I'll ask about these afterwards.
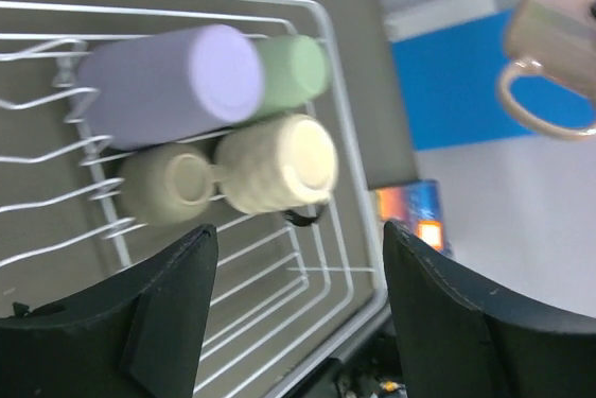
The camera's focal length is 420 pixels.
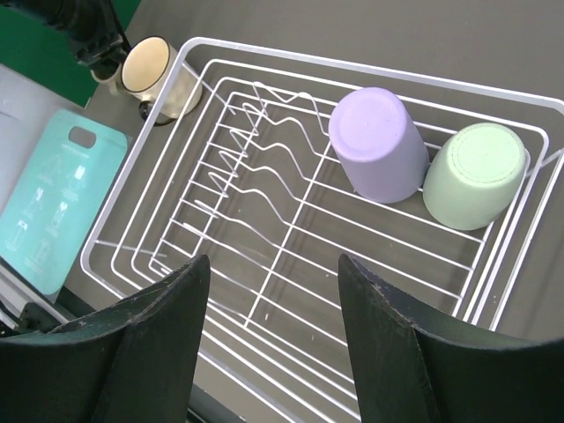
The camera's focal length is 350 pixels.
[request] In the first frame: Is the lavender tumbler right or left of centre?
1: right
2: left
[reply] 2: left
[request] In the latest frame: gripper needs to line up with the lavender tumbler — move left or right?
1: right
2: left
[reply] 1: right
